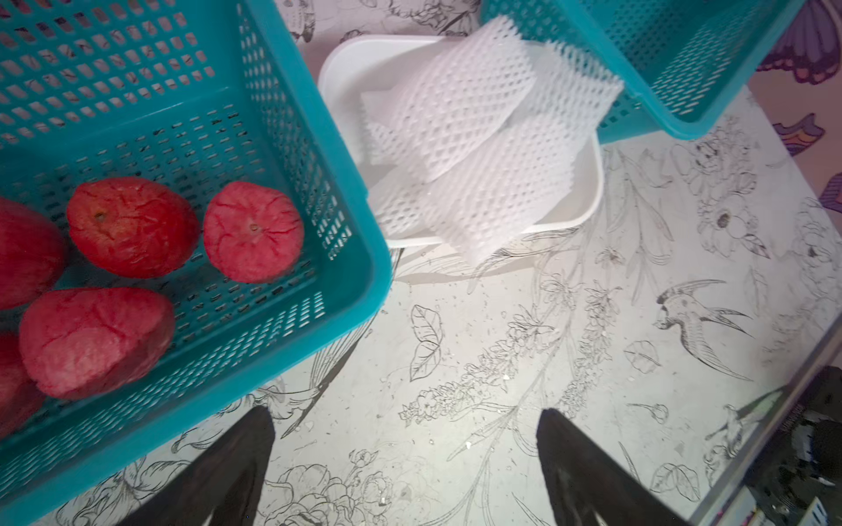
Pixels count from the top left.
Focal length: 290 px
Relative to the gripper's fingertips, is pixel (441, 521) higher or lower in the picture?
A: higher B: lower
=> B
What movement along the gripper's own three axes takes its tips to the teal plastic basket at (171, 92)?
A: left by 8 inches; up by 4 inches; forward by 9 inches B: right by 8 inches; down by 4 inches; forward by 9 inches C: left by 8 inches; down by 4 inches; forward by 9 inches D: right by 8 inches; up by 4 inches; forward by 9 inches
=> A
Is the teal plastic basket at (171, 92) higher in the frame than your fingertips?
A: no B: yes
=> B
